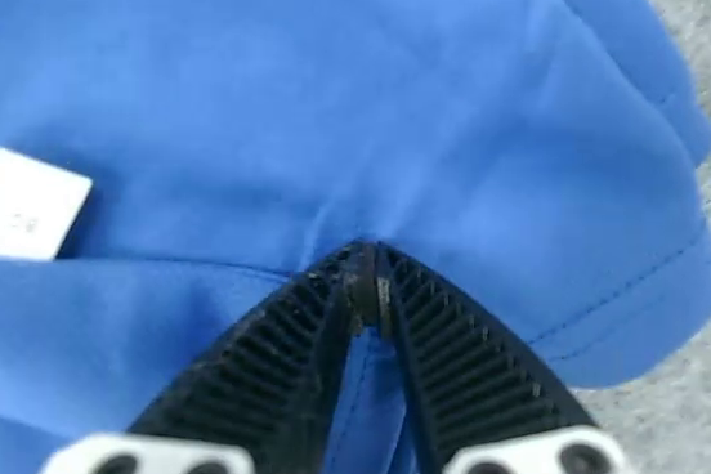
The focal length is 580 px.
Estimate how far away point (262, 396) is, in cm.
9.0
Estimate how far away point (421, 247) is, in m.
0.140
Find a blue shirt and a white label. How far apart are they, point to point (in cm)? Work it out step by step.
Blue shirt: pixel (372, 65), depth ~ 12.9 cm
White label: pixel (30, 206), depth ~ 12.2 cm
Offset across the image ~ 7.7 cm
Depth offset = 12.9 - 12.2 = 0.7 cm
Distance = sqrt(offset across the image**2 + depth offset**2) = sqrt(7.7**2 + 0.7**2) = 7.7 cm
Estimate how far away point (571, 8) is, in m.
0.130
